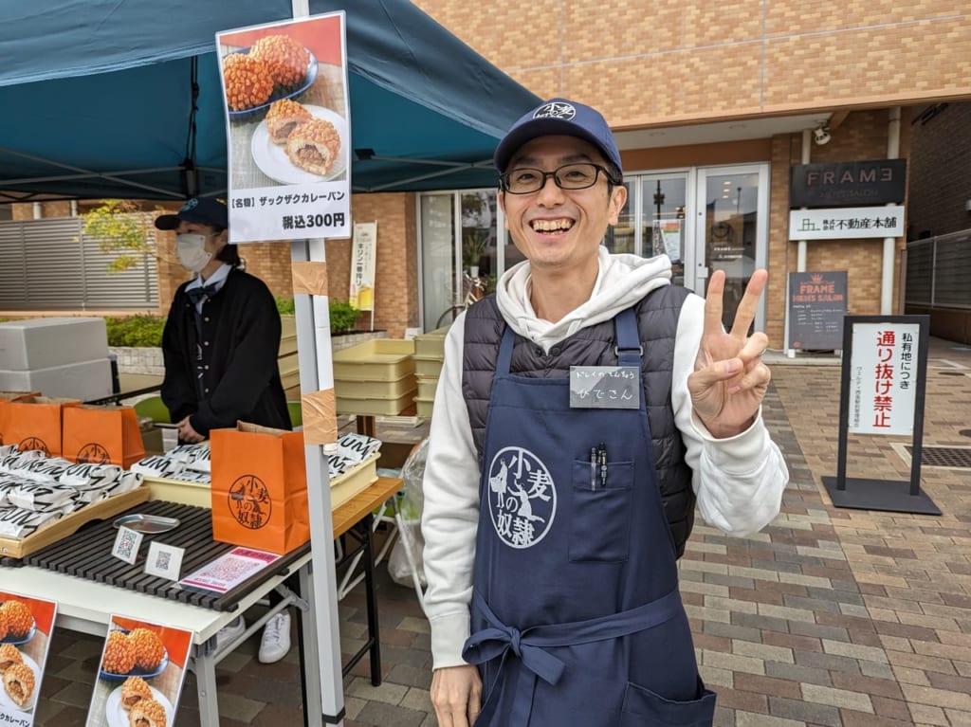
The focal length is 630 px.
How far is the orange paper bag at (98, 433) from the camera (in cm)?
248.6
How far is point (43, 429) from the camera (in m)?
2.574
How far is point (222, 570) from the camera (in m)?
1.888
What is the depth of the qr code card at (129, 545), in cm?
197.3
